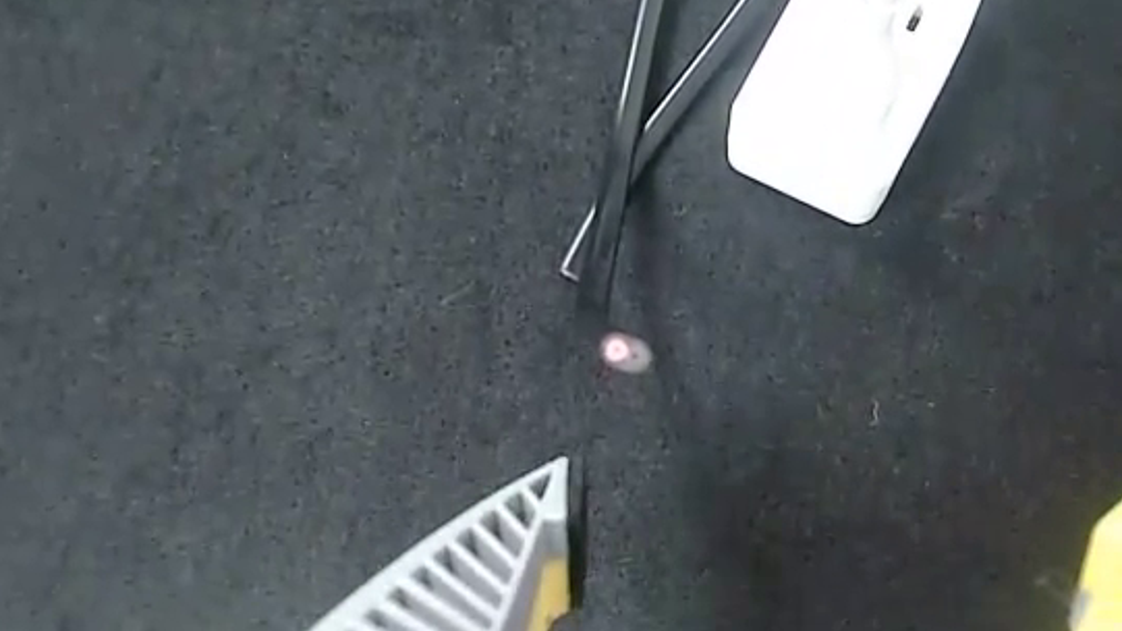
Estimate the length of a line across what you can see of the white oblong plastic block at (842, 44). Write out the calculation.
True size ≈ 2.9 cm
Endpoints: (784, 15), (938, 92)
Apparent size = sqrt((938 - 784)^2 + (92 - 15)^2) = 172 px
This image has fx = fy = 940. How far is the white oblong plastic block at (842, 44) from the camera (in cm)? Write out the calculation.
Depth = focal length * true size / apparent size = 940 * 2.9 / 172 = 15.8 cm
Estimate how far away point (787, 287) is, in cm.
16.9
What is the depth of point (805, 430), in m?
0.16
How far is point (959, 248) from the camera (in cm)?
16.9
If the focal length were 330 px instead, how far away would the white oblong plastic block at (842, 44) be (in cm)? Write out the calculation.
Depth = focal length * true size / apparent size = 330 * 2.9 / 172 = 5.6 cm
